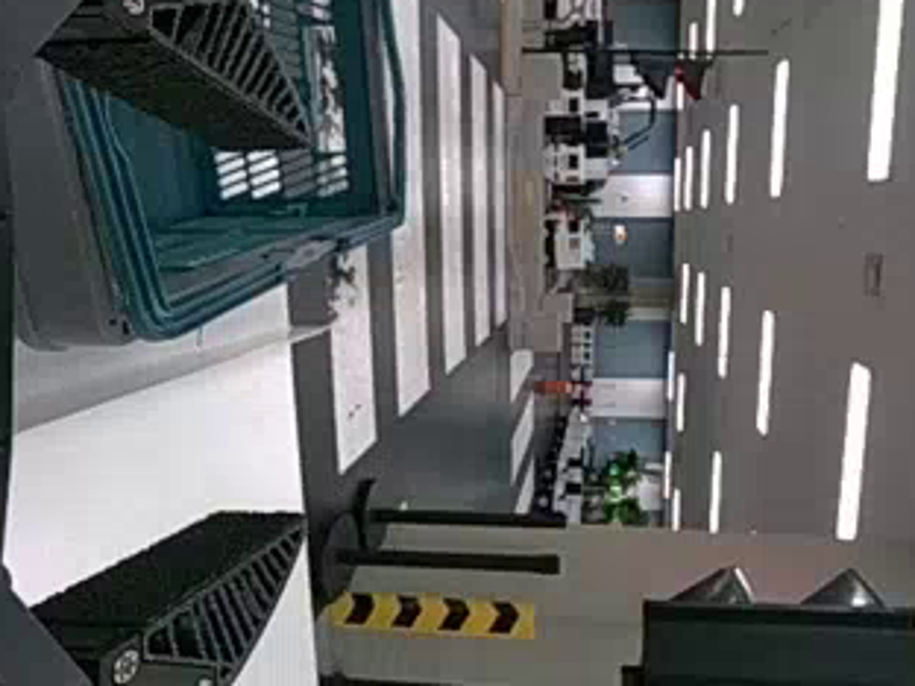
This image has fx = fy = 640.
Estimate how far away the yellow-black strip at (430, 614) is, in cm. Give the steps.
Real span ~ 81.4 cm
Endpoints: (327, 609), (534, 621)
Span in pixels = sqrt((534 - 327)**2 + (621 - 609)**2) = 207 px
Depth = focal length * real span / span in pixels = 640 * 81.4 / 207 = 251.7 cm
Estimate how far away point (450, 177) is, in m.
4.18
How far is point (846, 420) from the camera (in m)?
4.31
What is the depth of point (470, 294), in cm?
483.9
